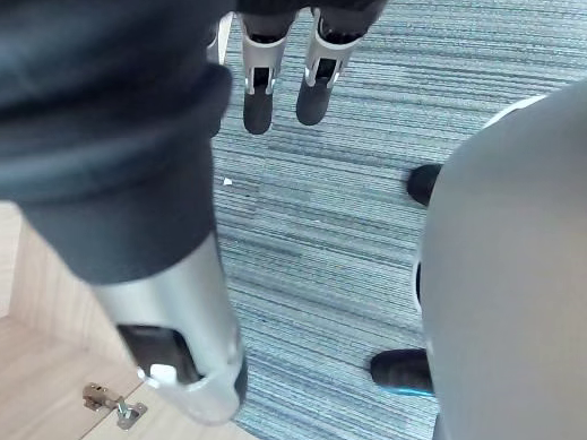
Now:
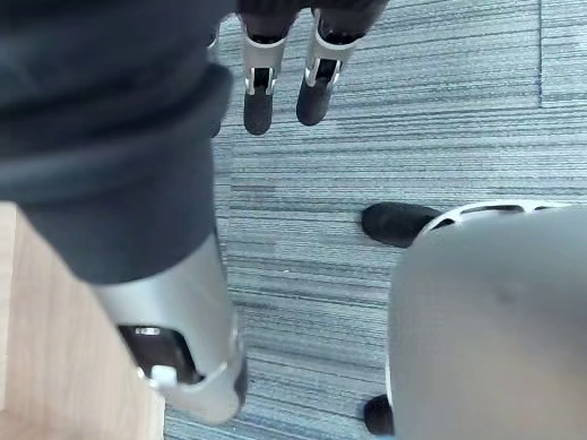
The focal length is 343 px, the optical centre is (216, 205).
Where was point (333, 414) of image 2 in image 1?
[339, 361]
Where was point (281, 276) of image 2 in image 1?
[311, 225]
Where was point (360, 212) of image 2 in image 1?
[409, 170]
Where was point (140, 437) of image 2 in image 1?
hidden
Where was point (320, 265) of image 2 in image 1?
[355, 219]
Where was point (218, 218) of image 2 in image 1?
[254, 157]
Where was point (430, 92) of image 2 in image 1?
[514, 51]
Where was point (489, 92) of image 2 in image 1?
[575, 62]
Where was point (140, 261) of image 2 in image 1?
on the gripper
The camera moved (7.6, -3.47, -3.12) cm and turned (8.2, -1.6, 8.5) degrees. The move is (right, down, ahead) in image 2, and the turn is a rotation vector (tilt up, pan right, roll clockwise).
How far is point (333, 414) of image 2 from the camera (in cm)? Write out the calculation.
In image 1: (339, 361)
Lens distortion: small
With the camera's turn undone = (339, 361) rotated by (-8.2, 1.6, -8.5) degrees = (388, 404)
Parallax in x = 388 − 333 = 55 px
Pixels from centre = 388 − 216 = 172 px
Depth = (focal length × move right − pixels from centre × move ahead) ÷ parallax = (343 × 7.6 − 172 × (-3.12)) ÷ 55 = (2606.8 − (-536.64)) ÷ 55 = 3143.44 ÷ 55 = 57.2 cm
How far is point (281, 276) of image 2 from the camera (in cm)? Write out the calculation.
In image 1: (311, 225)
Lens distortion: small
With the camera's turn undone = (311, 225) rotated by (-8.2, 1.6, -8.5) degrees = (329, 260)
Parallax in x = 329 − 281 = 48 px
Pixels from centre = 329 − 216 = 113 px
Depth = (focal length × move right − pixels from centre × move ahead) ÷ parallax = (343 × 7.6 − 113 × (-3.12)) ÷ 48 = (2606.8 − (-352.56)) ÷ 48 = 2959.36 ÷ 48 = 61.7 cm
